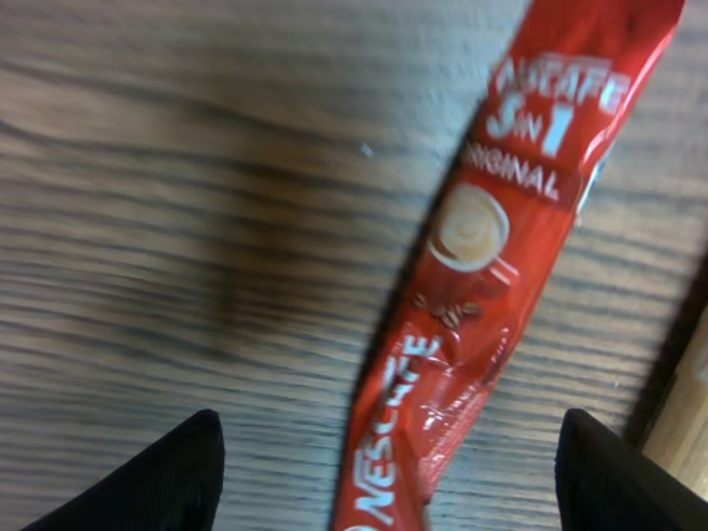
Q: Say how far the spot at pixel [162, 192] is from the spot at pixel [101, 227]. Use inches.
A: 0.6 inches.
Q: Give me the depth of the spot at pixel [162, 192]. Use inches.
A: 4.3 inches.
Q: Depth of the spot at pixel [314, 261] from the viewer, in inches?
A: 4.4 inches.
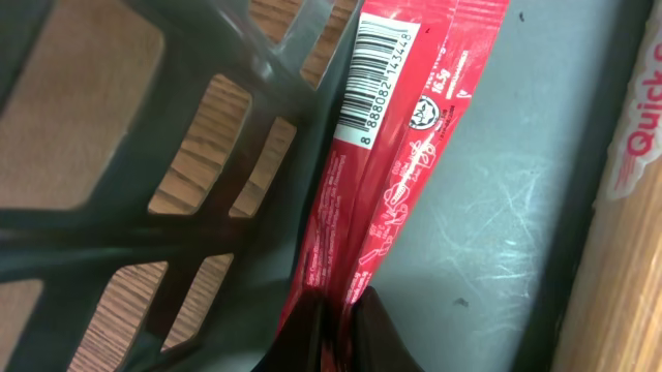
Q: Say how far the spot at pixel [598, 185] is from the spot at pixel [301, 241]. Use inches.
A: 3.2 inches.
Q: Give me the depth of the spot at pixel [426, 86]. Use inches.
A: 3.5 inches.
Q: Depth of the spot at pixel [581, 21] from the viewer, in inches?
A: 3.6 inches.
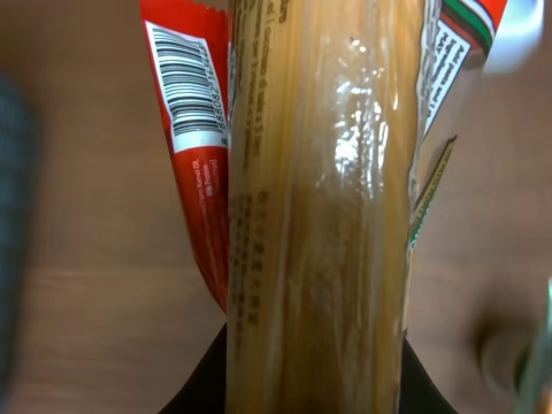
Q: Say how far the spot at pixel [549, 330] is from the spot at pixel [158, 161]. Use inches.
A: 15.1 inches.
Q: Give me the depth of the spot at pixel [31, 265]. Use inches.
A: 15.6 inches.
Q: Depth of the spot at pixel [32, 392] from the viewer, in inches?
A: 14.9 inches.
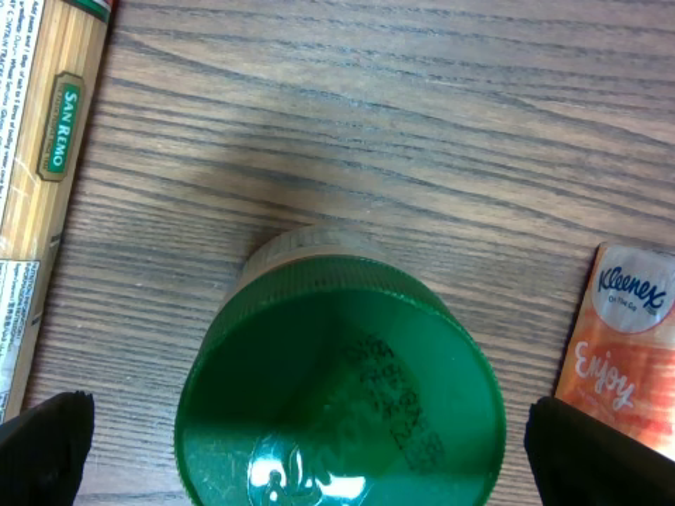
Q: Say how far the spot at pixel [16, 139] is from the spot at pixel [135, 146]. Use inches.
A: 1.5 inches.
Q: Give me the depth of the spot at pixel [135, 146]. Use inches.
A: 6.1 inches.
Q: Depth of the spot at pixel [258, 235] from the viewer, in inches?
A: 6.4 inches.
